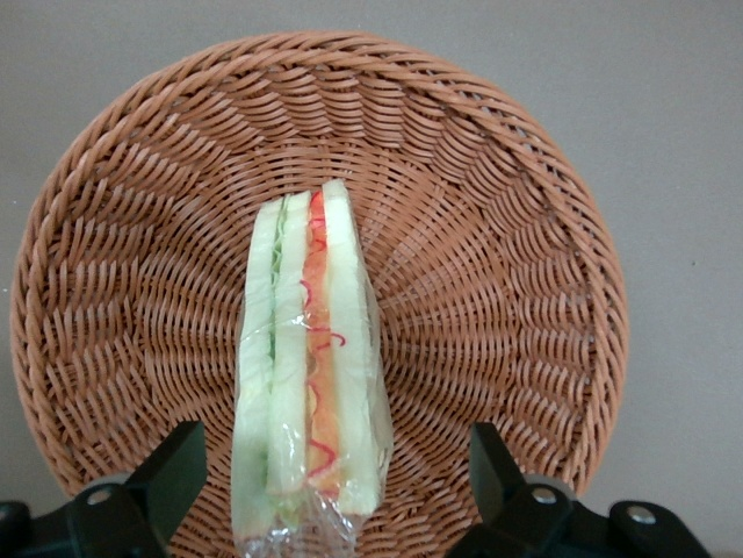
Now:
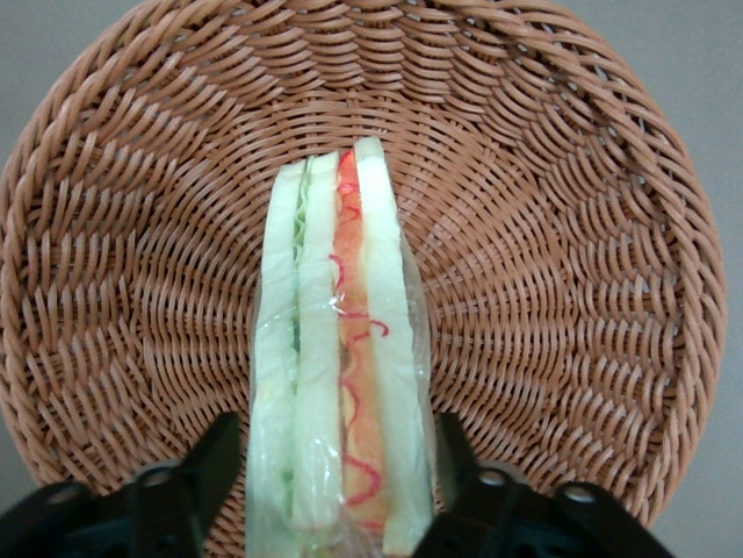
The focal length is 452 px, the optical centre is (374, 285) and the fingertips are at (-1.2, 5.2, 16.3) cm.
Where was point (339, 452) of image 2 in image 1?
[303, 436]
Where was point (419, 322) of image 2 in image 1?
[370, 334]
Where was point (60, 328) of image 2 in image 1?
[74, 342]
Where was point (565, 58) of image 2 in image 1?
[489, 120]
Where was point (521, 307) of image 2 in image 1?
[469, 319]
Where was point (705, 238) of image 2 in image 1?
[607, 263]
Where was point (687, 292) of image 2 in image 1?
[595, 306]
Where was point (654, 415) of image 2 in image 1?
[577, 409]
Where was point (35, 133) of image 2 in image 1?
[57, 180]
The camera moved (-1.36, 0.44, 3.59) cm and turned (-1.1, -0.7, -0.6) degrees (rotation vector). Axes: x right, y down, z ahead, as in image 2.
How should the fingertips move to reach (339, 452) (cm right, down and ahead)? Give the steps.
Same point in image 1: (303, 436)
Lens distortion: small
Corrected for the turn = (303, 436) rotated by (1.1, 0.7, 0.6) degrees = (308, 425)
Parallax in x = 308 - 339 = -31 px
Pixels from centre = 308 - 374 = -66 px
Depth = (focal length * move right - pixels from centre * move ahead) / parallax = (452 * (-1.36) - (-66) * 3.59) / (-31) = (-614.72 - (-236.94)) / (-31) = -377.78 / (-31) = 12.2 cm
Right of the camera = (x - centre x) * depth / focal length = (339 - 374) * 12.2 / 452 = -0.9 cm
Down from the camera = (y - centre y) * depth / focal length = (452 - 285) * 12.2 / 452 = 4.5 cm
Offset = (right, down, depth) - fingertips = (-0.9, 4.5, 12.2) - (-1.2, 5.2, 16.3) = (0.3, -0.7, -4.1) cm
If I closed now, would that point be between the fingertips? maybe
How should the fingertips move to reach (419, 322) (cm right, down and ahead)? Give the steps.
Same point in image 1: (370, 334)
Lens distortion: small
Corrected for the turn = (370, 334) rotated by (1.1, 0.7, 0.6) degrees = (375, 325)
Parallax in x = 375 - 419 = -44 px
Pixels from centre = 375 - 374 = 1 px
Depth = (focal length * move right - pixels from centre * move ahead) / parallax = (452 * (-1.36) - 1 * 3.59) / (-44) = (-614.72 - 3.59) / (-44) = -618.31 / (-44) = 14.1 cm
Right of the camera = (x - centre x) * depth / focal length = (419 - 374) * 14.1 / 452 = 1.4 cm
Down from the camera = (y - centre y) * depth / focal length = (322 - 285) * 14.1 / 452 = 1.2 cm
Offset = (right, down, depth) - fingertips = (1.4, 1.2, 14.1) - (-1.2, 5.2, 16.3) = (2.6, -4.0, -2.2) cm
If I closed now, would that point be between the fingertips? no
